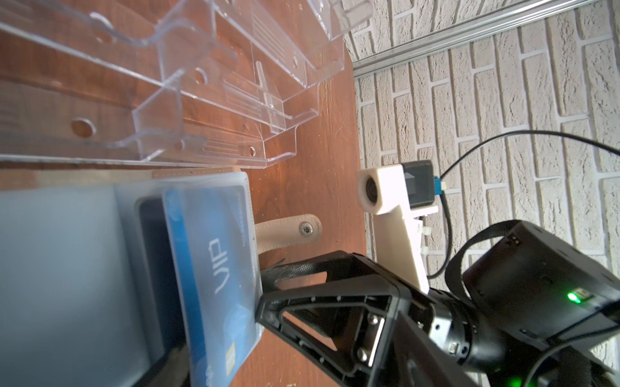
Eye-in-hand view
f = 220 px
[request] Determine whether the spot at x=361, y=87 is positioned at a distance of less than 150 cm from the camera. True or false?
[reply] true
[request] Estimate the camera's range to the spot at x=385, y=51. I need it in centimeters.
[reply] 59.9
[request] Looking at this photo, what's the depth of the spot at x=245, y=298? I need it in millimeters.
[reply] 112
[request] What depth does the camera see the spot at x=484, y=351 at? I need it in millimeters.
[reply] 152
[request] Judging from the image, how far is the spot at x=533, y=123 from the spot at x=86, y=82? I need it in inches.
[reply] 29.1
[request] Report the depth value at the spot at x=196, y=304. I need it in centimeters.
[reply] 8.2
